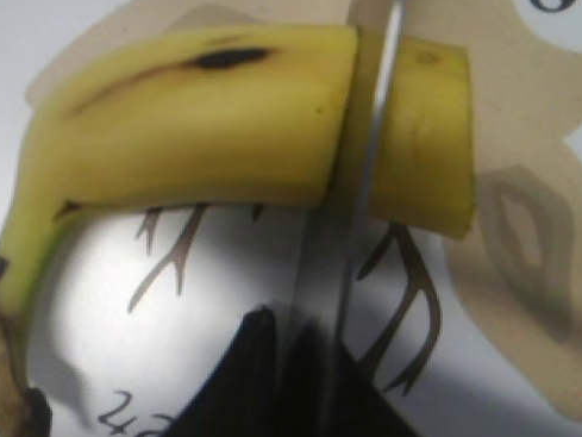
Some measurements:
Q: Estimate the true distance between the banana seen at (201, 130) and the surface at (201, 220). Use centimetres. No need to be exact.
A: Measured point to point, the banana seen at (201, 130) and the surface at (201, 220) are 3 centimeters apart.
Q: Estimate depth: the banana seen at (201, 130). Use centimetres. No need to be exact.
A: From where the picture was taken, the banana seen at (201, 130) is about 9 centimeters away.
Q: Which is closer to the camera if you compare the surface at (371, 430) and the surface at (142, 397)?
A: From the camera's viewpoint, the closer of the surface at (371, 430) and the surface at (142, 397) is the surface at (371, 430).
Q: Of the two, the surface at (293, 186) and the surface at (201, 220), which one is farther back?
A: For the surface at (293, 186) versus the surface at (201, 220), the deeper object is the surface at (201, 220).
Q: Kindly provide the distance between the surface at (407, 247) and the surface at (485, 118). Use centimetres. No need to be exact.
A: The segment joining the surface at (407, 247) and the surface at (485, 118) has a length of 3 centimeters.
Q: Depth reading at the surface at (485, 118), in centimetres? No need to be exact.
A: In this image, the depth of the surface at (485, 118) is roughly 13 centimeters.
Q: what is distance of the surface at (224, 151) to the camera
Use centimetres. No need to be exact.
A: In this image, the depth of the surface at (224, 151) is roughly 10 centimeters.
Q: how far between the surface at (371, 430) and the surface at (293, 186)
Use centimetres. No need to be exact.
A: The distance of the surface at (371, 430) from the surface at (293, 186) is about 4 centimeters.
